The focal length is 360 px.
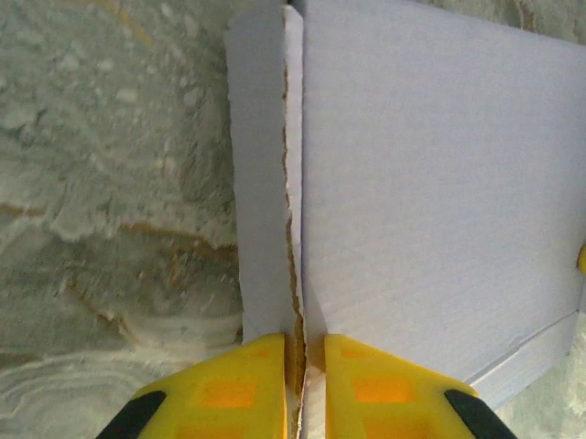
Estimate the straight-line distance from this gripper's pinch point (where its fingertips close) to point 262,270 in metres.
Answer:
0.024

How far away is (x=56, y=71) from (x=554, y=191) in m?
0.191

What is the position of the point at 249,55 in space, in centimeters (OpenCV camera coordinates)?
(-1.1, -3.8, 8.3)

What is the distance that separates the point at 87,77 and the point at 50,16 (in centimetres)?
1.3

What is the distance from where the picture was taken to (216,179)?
10.2 centimetres

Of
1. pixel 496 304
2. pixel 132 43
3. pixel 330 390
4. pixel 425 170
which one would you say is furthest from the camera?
pixel 496 304

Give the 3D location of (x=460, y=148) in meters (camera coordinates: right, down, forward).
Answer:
(0.052, -0.023, 0.114)

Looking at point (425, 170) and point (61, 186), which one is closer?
point (61, 186)

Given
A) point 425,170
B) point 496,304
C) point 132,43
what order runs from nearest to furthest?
point 132,43 < point 425,170 < point 496,304

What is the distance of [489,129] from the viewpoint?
0.121 meters

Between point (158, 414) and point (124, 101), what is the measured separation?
0.069 metres

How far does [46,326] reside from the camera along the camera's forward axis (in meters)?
0.087

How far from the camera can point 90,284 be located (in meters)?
0.090

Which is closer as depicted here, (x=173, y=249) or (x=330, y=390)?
(x=330, y=390)

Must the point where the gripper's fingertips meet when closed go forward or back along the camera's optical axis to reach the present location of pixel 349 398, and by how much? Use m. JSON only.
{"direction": "back", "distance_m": 0.032}

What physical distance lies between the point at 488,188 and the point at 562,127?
0.059 meters

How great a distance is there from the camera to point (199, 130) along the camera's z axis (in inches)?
3.81

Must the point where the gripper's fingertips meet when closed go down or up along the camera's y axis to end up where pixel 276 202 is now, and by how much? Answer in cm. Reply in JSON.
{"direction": "up", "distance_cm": 3.9}

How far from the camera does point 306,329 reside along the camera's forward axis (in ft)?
0.291

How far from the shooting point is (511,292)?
0.158 meters

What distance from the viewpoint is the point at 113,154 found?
0.087 meters

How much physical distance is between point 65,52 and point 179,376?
7.3cm

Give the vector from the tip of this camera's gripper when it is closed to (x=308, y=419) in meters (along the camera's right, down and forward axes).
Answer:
(0.001, 0.017, 0.001)

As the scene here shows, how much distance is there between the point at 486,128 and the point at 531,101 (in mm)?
31

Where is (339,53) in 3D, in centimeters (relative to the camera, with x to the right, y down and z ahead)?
(0.9, -3.7, 7.9)

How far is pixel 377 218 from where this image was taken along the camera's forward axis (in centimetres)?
9.7

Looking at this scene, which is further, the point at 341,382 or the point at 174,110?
the point at 174,110
